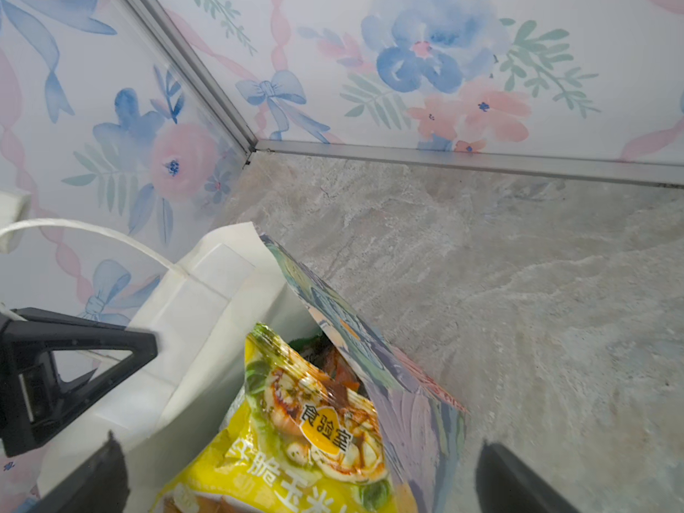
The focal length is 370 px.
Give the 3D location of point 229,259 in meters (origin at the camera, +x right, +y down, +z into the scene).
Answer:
(-0.079, 0.002, 0.249)

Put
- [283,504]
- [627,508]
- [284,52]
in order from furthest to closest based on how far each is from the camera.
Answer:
[284,52]
[627,508]
[283,504]

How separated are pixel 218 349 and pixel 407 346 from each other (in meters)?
0.230

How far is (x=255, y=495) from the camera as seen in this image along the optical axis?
0.204m

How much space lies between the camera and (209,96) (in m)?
0.642

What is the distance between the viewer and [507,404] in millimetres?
368

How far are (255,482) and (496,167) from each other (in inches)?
17.18

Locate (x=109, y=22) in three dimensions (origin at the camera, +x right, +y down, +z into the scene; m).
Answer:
(-0.335, -0.317, 0.500)

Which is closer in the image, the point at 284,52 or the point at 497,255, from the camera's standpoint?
the point at 497,255

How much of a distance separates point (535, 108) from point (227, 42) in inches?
16.75

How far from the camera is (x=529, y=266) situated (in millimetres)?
418

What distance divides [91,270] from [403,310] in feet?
1.548

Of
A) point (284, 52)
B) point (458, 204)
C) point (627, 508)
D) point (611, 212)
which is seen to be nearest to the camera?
point (627, 508)

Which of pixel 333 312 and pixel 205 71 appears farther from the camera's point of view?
pixel 205 71

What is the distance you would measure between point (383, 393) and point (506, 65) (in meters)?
0.380

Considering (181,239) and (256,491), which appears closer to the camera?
(256,491)

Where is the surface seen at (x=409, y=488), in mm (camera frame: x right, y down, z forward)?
(25, 84, 148)

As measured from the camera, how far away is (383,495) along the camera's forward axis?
0.208m

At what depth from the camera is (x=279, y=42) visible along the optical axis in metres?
0.505

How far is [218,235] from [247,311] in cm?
6.5

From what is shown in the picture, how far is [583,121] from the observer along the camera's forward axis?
16.91 inches

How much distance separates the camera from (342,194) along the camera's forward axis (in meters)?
0.563

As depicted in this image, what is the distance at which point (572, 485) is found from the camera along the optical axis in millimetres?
326
